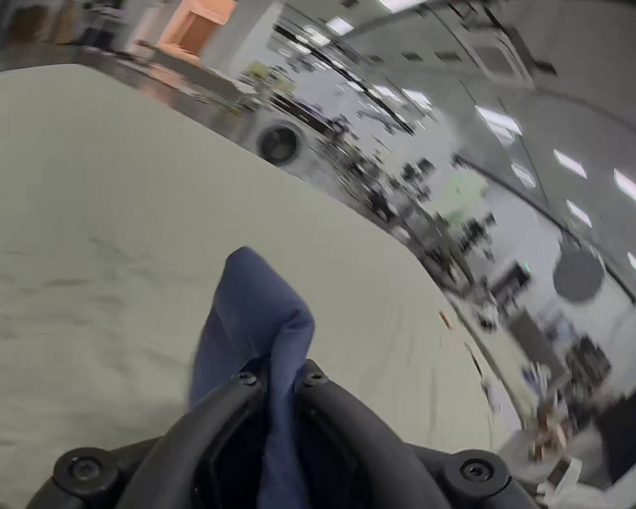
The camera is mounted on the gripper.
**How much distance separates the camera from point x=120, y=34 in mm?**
The depth is 3349 millimeters.

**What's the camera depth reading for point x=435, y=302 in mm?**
Roughly 1084 millimeters from the viewpoint.

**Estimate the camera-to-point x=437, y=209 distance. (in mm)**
Approximately 5761 millimeters.

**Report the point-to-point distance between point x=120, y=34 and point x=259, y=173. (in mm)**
About 6497 millimeters, straight-line.

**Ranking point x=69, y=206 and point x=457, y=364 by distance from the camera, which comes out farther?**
Point x=457, y=364, it's more distant.

